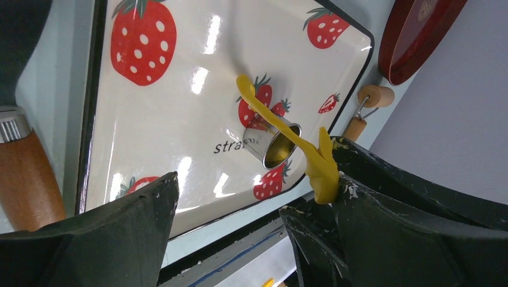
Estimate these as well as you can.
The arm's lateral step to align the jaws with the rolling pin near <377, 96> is 20.9 cm right.
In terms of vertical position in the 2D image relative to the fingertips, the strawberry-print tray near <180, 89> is further up.
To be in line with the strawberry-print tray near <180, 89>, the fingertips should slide 5.4 cm left.
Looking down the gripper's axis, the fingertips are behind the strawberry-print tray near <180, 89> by 7.2 cm.
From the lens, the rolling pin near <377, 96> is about 43.9 cm away.
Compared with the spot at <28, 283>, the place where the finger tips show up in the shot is higher.
